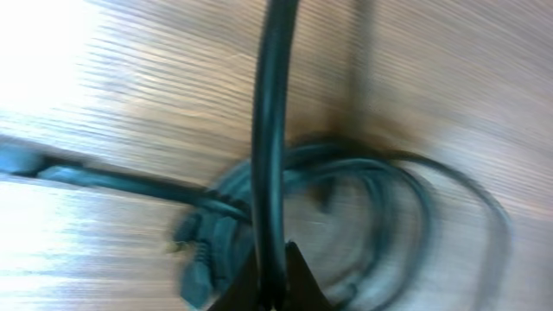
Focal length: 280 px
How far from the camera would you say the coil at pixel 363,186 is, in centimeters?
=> 17.2
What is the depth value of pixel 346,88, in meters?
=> 0.150
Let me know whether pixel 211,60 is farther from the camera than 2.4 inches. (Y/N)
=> Y
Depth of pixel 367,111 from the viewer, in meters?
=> 0.158
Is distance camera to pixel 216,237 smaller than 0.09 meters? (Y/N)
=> N
